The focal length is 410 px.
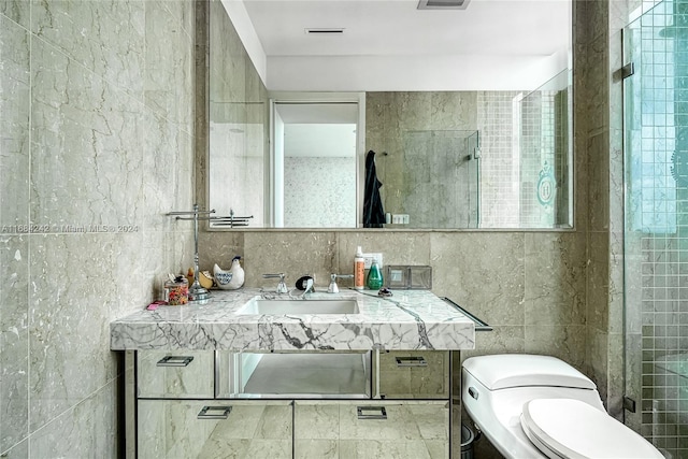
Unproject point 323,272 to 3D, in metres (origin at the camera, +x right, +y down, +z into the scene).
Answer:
(-0.10, 0.20, 1.93)

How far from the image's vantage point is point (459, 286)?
75.7 inches

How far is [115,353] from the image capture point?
4.17 feet

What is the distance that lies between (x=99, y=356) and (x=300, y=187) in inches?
40.5

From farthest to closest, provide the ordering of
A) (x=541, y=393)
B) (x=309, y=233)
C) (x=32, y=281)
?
(x=309, y=233) > (x=541, y=393) > (x=32, y=281)

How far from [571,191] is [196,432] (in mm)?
1857

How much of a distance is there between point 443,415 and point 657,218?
3.91 ft

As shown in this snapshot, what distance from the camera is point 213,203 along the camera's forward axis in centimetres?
193

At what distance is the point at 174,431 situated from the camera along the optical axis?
1.29 m

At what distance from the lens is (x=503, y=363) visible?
5.63 ft

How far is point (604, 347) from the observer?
5.88 feet

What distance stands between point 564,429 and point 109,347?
144cm

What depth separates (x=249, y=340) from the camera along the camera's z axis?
1.23m

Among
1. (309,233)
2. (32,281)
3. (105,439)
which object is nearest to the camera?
(32,281)

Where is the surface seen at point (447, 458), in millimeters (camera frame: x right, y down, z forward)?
(327, 721, 1285)

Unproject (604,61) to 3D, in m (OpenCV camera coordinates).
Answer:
(1.15, -0.74, 1.81)

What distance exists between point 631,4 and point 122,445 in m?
2.60

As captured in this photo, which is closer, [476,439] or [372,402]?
[372,402]

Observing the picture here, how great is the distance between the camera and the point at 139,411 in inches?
51.0

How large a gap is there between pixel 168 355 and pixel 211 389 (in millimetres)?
173

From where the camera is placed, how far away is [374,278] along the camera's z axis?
6.05 ft

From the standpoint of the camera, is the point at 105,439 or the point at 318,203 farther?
the point at 318,203

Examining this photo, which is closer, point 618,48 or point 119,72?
point 119,72
